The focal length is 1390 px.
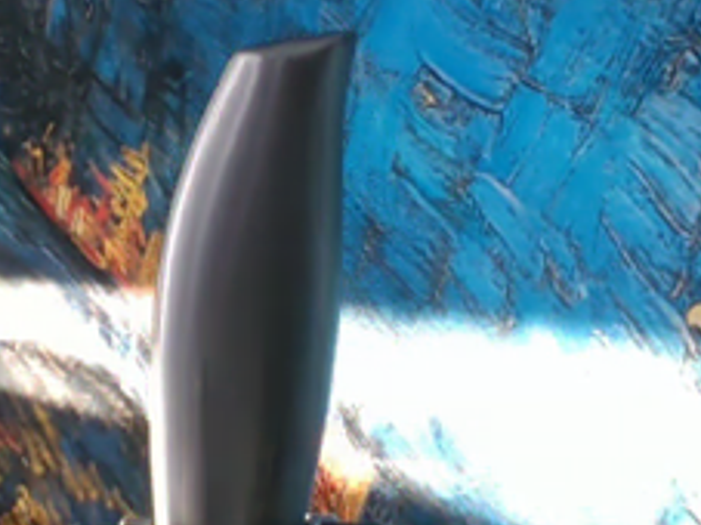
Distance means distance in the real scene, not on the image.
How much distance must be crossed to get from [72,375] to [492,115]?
25.0 cm

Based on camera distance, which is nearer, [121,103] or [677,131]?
[677,131]

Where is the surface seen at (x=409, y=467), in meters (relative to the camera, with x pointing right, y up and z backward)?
(0.015, -0.055, -0.382)

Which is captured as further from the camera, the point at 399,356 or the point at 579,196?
the point at 399,356

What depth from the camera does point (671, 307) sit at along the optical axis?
1.017ft

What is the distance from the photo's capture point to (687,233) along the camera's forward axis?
0.31 metres

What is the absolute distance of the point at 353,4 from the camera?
390mm

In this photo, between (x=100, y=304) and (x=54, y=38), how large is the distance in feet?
0.36

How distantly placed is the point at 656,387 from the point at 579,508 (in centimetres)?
3.8

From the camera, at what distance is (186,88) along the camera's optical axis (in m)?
0.46

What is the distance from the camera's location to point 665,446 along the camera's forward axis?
0.31 m

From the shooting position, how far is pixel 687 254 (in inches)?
12.05

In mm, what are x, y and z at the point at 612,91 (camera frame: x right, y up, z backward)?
(59, 39, -319)

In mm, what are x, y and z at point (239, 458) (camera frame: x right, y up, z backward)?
(-12, -21, -148)

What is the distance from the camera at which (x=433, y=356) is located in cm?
37.2

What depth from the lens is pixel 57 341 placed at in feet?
1.80

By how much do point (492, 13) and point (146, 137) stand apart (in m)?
0.18

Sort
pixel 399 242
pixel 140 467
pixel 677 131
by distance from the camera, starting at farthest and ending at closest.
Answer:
pixel 140 467 → pixel 399 242 → pixel 677 131

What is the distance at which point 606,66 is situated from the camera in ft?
1.05

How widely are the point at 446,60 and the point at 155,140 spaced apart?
152mm

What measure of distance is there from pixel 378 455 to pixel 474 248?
70 millimetres

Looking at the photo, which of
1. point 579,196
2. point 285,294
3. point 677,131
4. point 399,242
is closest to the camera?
point 285,294

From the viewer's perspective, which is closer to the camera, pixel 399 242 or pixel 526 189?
pixel 526 189
